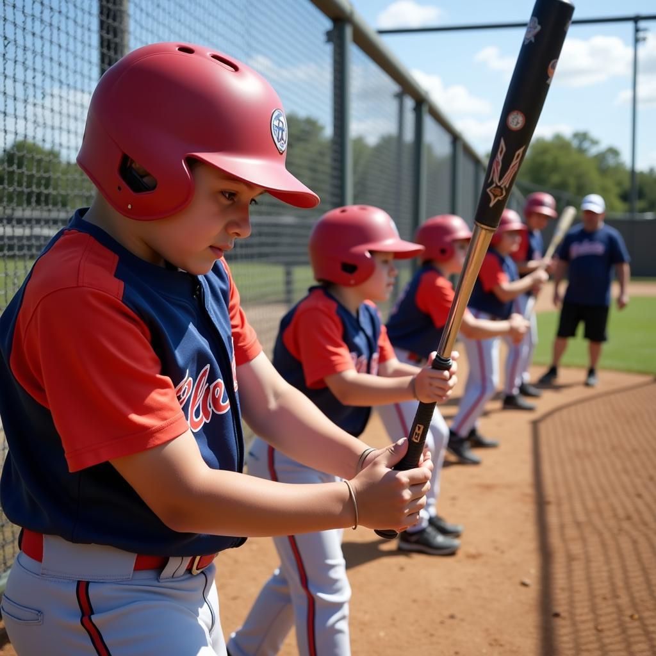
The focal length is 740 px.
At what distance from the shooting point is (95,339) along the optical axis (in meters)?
1.23

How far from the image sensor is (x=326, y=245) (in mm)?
3025

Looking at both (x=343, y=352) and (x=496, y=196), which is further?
(x=343, y=352)

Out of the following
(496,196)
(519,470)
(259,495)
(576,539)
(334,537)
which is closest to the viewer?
(259,495)

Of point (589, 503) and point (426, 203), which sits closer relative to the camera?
point (589, 503)

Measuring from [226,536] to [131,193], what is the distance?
718 mm

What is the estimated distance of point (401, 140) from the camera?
25.8 feet

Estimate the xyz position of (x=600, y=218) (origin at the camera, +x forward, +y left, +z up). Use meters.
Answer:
(8.52, -3.13, 1.25)

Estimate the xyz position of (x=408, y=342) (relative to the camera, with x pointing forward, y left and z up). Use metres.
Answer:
(4.66, -0.50, -0.09)

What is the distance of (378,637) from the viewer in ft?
9.30

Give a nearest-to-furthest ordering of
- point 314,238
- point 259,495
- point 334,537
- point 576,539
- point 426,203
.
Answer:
point 259,495 → point 334,537 → point 314,238 → point 576,539 → point 426,203

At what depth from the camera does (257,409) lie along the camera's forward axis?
1.83m

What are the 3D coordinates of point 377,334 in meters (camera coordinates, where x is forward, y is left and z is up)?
(3.06, -0.20, -0.03)

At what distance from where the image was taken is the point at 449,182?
12109 millimetres

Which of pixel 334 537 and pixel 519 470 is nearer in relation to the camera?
pixel 334 537

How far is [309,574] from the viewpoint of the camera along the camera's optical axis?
2309mm

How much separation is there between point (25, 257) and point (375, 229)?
135 centimetres

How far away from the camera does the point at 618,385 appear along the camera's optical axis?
8086mm

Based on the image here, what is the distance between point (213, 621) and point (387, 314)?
6592 millimetres

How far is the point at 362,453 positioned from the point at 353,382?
35.4 inches

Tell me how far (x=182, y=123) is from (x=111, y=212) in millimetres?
226

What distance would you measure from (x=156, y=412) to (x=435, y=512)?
292cm

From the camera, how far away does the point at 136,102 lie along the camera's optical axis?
1.37 m
